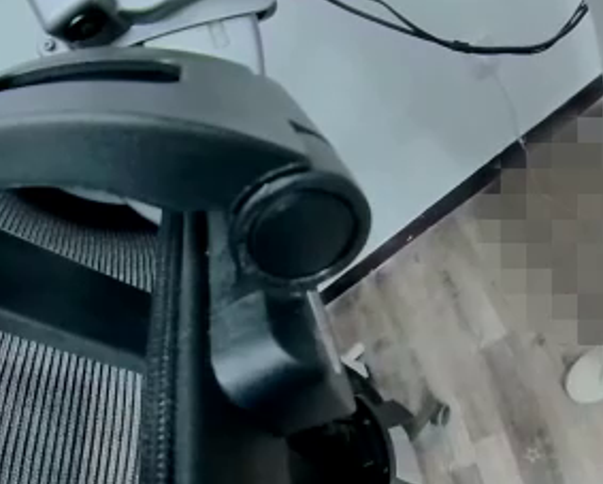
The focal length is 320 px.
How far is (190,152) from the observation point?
0.068m

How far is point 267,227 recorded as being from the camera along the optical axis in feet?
0.251

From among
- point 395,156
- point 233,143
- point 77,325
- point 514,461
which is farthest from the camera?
point 395,156

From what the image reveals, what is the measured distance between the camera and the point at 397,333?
1132 millimetres

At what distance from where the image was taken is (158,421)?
0.218ft

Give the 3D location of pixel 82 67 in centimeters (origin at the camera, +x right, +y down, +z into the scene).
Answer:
(-5.8, -5.6, 8.1)

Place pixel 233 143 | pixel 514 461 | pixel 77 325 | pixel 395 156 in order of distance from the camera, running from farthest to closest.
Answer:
1. pixel 395 156
2. pixel 514 461
3. pixel 77 325
4. pixel 233 143

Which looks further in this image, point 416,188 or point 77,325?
point 416,188

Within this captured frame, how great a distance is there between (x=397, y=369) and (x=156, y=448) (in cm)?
112.7

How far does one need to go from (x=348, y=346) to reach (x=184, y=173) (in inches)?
49.96

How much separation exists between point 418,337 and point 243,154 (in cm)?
113.1

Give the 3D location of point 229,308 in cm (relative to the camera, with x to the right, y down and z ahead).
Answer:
(-1.9, 1.7, 8.4)

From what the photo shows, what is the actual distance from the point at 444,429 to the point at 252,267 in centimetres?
103.8

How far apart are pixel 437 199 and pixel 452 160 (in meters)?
0.148

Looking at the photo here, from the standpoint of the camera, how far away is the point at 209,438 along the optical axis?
67 mm

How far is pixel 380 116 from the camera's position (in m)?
0.950

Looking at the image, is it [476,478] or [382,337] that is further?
[382,337]

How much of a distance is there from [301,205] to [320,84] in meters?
0.888

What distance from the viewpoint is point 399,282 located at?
1232 mm

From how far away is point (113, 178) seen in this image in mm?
65

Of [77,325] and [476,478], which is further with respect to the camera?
[476,478]

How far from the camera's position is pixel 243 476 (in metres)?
0.067

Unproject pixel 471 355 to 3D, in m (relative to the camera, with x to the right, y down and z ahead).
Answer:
(0.531, 0.307, 0.922)
